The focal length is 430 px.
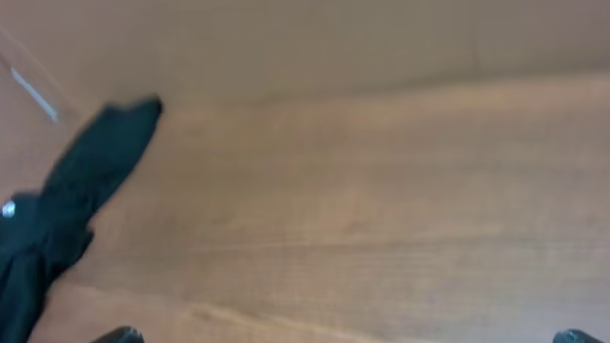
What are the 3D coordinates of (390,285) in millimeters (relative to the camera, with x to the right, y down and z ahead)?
(81, 107, 396)

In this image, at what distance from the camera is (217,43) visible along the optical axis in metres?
0.696

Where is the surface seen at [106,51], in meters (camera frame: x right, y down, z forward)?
(-0.342, -0.209, 0.797)

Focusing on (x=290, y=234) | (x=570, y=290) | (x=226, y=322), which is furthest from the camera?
(x=290, y=234)

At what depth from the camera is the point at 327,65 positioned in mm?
653

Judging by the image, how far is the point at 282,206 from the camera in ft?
1.744

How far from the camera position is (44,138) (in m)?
0.960

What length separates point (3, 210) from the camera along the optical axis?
74.9 centimetres

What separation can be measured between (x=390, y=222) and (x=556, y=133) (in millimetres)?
211

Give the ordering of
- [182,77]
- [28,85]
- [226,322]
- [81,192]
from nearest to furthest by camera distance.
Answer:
[226,322] → [81,192] → [182,77] → [28,85]

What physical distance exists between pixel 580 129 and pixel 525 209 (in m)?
0.128

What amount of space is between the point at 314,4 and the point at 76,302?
0.481 meters

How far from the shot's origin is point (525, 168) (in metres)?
0.435

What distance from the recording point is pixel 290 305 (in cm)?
42.2

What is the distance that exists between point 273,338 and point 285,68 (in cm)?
42.4

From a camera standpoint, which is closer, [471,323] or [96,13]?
[471,323]

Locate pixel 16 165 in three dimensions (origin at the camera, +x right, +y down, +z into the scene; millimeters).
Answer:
(-570, -10, 913)

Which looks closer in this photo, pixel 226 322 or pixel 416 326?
pixel 416 326

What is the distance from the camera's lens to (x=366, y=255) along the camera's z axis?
43.1 cm

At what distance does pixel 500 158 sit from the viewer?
45.8cm

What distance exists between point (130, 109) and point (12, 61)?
284 mm

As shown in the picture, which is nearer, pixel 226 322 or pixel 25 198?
pixel 226 322

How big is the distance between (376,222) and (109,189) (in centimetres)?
44.7
